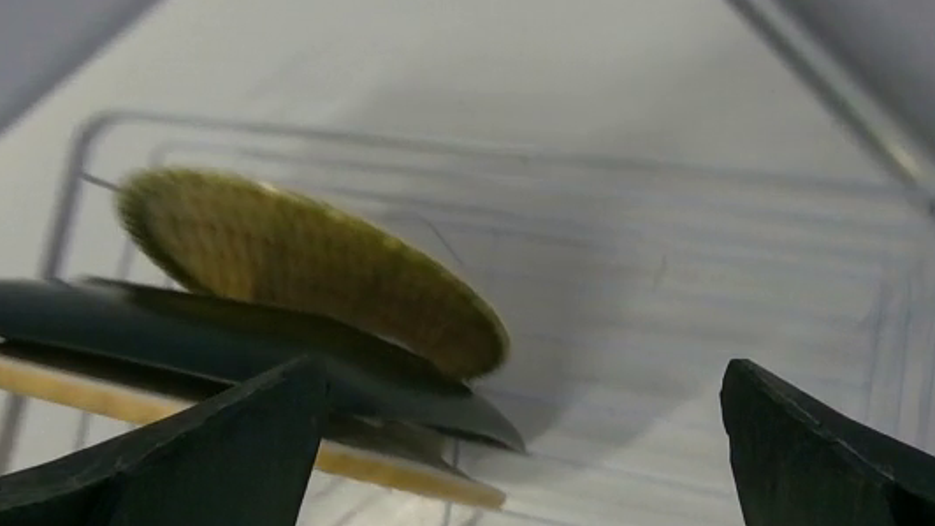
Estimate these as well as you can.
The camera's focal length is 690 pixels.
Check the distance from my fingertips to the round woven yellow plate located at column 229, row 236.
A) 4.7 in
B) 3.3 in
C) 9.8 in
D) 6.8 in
D
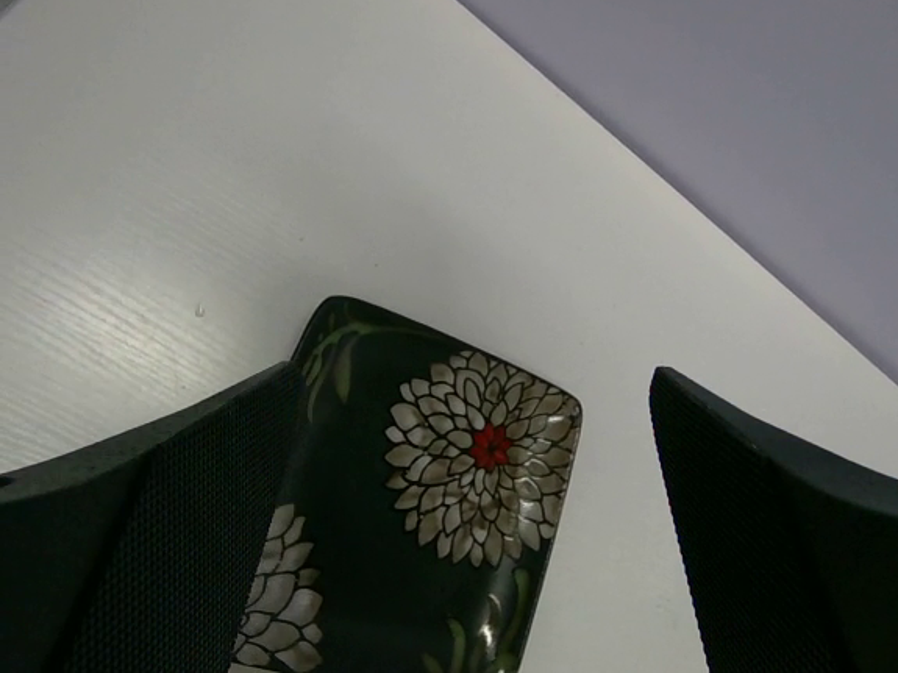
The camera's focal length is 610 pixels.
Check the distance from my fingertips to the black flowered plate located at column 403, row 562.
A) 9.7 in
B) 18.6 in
A
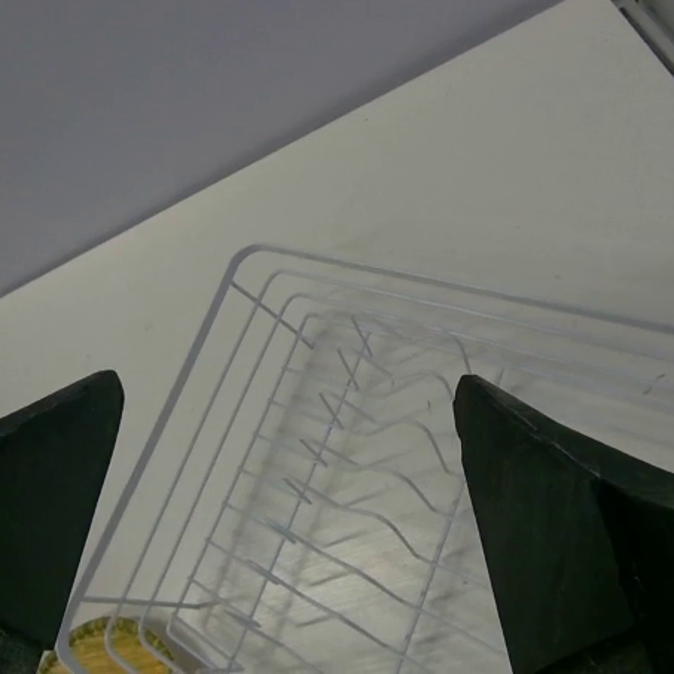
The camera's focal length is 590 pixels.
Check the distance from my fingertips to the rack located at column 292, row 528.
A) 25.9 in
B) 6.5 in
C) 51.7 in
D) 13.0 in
D
